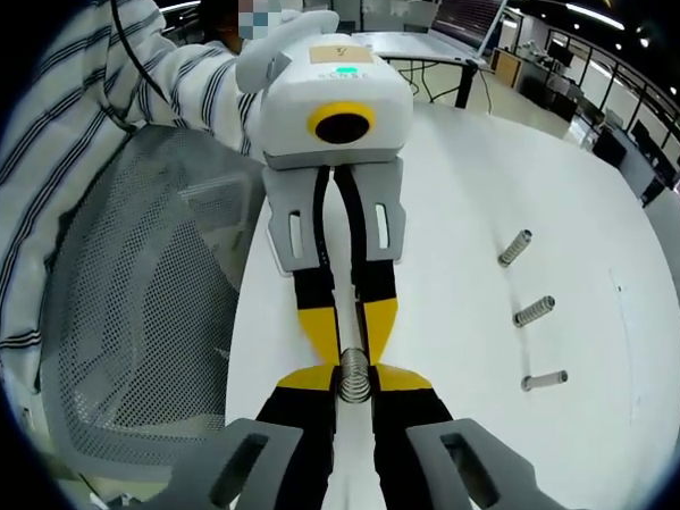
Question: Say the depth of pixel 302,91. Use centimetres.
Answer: 7.2 cm

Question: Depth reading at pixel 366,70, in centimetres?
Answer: 7.0 cm

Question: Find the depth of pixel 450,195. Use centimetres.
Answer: 29.6 cm

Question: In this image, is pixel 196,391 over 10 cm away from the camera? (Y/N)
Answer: Y

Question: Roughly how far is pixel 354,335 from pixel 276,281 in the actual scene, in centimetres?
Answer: 9.8 cm

